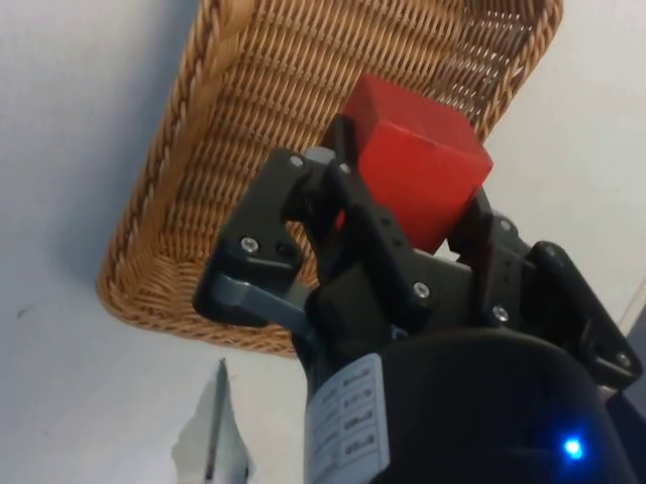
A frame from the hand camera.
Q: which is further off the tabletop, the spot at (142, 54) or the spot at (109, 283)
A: spot at (109, 283)
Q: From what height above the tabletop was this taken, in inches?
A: 15.2
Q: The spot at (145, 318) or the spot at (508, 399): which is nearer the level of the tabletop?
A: spot at (145, 318)
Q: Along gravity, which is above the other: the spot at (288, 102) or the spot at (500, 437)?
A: spot at (500, 437)
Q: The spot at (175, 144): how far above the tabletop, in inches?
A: 2.4
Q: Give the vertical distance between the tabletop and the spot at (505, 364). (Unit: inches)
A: 12.3
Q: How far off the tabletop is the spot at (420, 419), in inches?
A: 12.6
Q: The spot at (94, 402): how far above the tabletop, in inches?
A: 0.0
